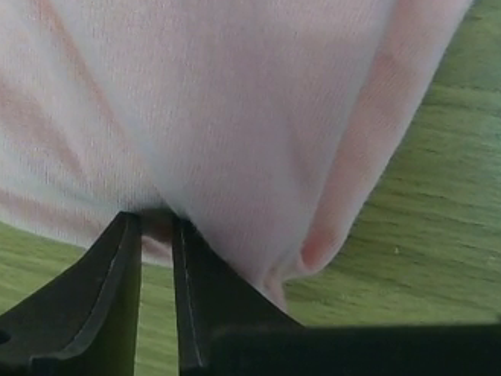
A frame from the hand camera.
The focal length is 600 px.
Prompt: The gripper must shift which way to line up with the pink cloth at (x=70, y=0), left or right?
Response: left

